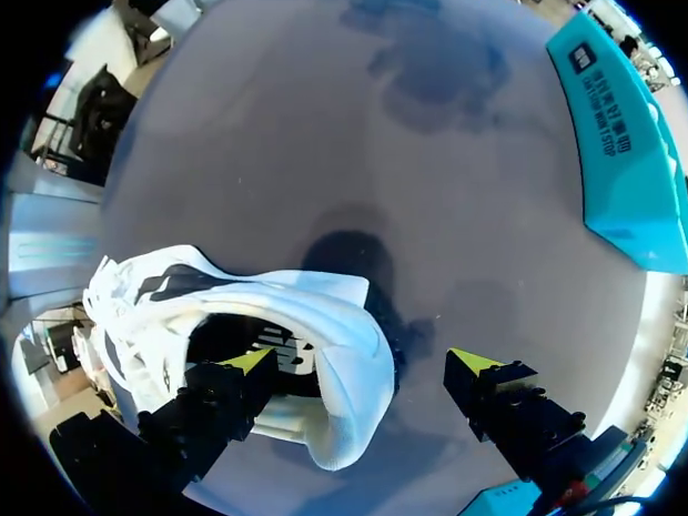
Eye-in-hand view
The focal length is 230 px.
depth from camera for the surface at (224, 260)
No need to be exact. Don't use digits. Answer: Seven inches.
What's the depth of the surface at (529, 203) in this frame? No need to be exact. Don't use digits. Answer: Six inches.
Please verify whether the lens is less than 3 inches from the surface at (306, 376). True or false? Answer: False.
